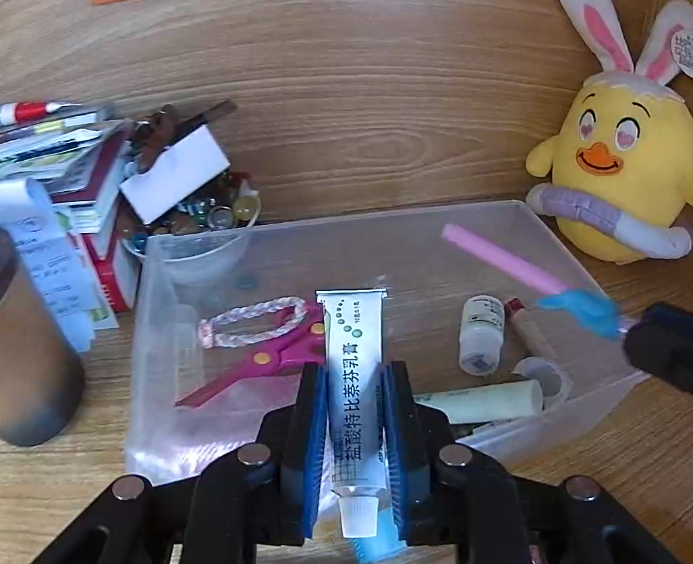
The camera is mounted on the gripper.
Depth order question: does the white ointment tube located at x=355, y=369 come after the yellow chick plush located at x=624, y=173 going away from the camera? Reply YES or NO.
NO
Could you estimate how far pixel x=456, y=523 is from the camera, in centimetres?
7.0 cm
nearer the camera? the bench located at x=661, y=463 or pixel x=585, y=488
Pixel x=585, y=488
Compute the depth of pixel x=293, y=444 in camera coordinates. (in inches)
3.3 in
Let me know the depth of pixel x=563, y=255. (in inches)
9.5 in
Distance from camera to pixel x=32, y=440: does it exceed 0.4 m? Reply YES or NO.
NO
